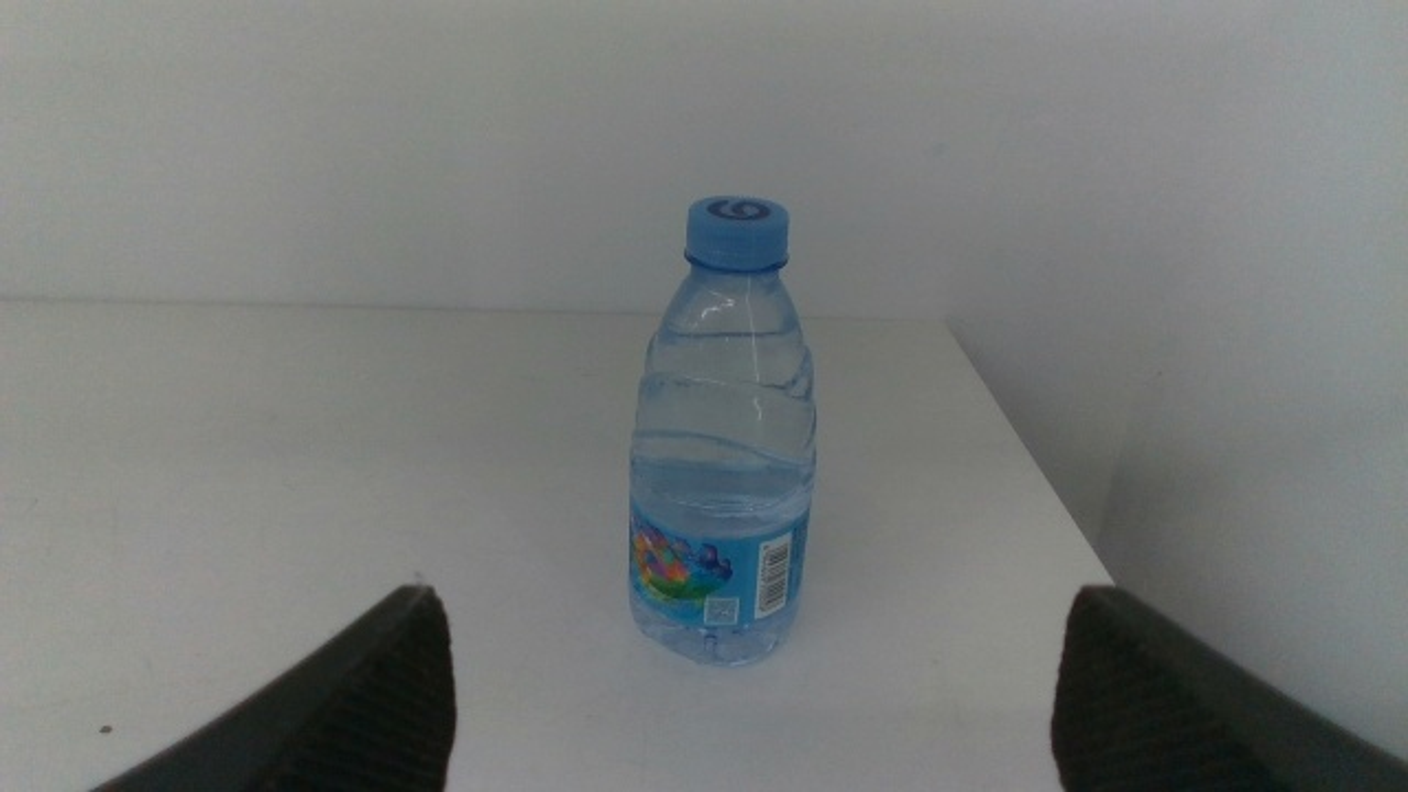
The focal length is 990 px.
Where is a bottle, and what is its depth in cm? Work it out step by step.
Position in the image: (727, 408)
Opposite edges: (635, 424), (813, 437)
Apparent size = sqrt((813 - 635)^2 + (437 - 424)^2) = 178 px
Physical size: about 6.1 cm
Distance = focal length * physical size / apparent size = 990 * 6.1 / 178 = 33.9 cm
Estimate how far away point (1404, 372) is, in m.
0.429
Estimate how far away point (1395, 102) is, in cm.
43.9
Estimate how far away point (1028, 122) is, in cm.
58.7
